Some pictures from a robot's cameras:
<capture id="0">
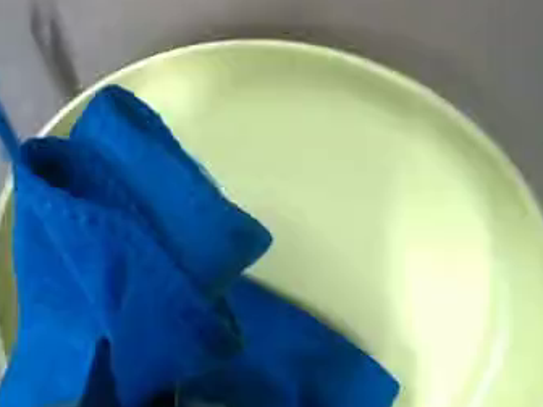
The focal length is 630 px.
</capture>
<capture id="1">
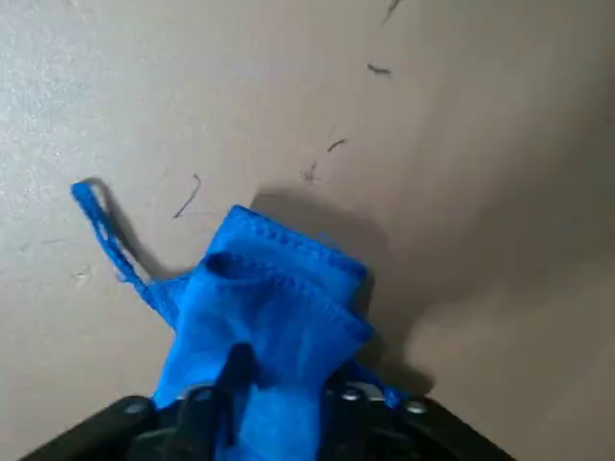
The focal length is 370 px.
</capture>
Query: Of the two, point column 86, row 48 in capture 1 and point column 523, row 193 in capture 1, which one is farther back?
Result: point column 523, row 193 in capture 1
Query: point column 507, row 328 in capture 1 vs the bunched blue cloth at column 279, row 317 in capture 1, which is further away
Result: point column 507, row 328 in capture 1
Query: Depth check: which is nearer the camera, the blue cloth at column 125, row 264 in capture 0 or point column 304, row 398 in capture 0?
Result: blue cloth at column 125, row 264 in capture 0
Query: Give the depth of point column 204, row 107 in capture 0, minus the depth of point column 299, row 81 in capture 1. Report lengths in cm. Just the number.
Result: 7.3
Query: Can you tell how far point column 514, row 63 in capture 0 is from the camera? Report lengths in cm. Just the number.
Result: 19.4
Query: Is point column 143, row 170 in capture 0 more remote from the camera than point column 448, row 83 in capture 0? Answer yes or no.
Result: no
